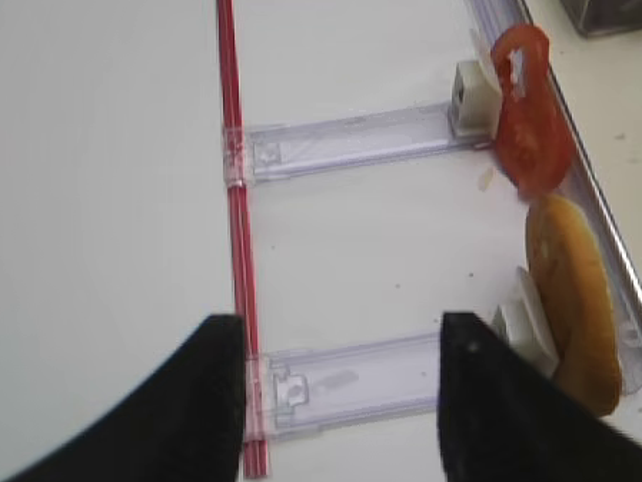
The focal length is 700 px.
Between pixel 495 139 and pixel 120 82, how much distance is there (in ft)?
0.77

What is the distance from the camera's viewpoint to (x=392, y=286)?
35.5 cm

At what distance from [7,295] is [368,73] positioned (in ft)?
0.78

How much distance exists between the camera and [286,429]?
12.84 inches

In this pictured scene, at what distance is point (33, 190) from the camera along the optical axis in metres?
0.41

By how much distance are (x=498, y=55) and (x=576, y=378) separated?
19.3cm

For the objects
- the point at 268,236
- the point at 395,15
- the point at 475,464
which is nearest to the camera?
the point at 475,464

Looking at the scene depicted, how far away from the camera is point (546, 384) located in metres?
0.09

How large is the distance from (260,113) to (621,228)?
21.1 cm

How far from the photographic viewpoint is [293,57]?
436 mm

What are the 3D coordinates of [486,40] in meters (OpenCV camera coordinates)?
(0.103, -0.125, 0.428)

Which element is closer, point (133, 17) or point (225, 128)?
point (225, 128)

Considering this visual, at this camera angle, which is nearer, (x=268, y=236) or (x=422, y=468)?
(x=422, y=468)

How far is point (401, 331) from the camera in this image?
343 millimetres

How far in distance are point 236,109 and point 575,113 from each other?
19.8cm

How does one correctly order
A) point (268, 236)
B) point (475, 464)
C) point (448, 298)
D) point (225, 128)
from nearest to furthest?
point (475, 464) < point (448, 298) < point (268, 236) < point (225, 128)

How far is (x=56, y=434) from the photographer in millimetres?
336

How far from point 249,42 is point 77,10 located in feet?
0.41

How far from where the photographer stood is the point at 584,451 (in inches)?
2.96

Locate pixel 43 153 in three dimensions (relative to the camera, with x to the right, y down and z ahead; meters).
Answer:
(-0.164, -0.052, 0.417)

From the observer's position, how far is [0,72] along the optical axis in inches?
17.80

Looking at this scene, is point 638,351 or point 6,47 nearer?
point 638,351

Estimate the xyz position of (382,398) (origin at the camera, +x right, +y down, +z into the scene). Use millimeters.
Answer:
(29, 73, 329)
